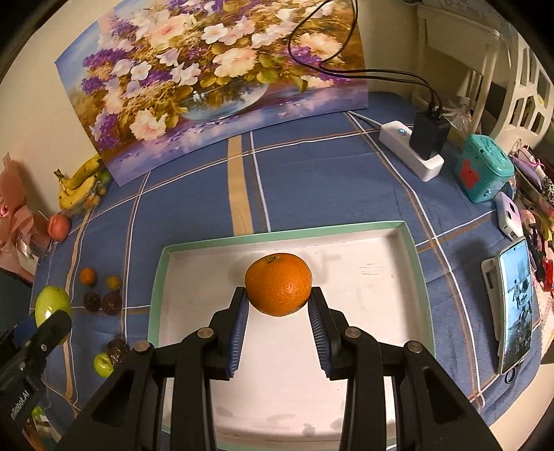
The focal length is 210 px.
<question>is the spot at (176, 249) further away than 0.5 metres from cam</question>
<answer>Nope.</answer>
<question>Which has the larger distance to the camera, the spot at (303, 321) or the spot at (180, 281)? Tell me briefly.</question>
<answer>That's the spot at (180, 281).</answer>
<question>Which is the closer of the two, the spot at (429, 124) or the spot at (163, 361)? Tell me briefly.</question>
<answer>It looks like the spot at (163, 361) is nearer.</answer>
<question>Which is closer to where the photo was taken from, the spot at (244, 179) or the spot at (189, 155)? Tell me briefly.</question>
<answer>The nearer one is the spot at (244, 179).</answer>
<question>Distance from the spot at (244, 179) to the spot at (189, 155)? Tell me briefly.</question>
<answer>Looks like 0.165 metres.</answer>
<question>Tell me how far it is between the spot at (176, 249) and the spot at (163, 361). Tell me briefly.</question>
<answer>The distance is about 0.203 metres.</answer>
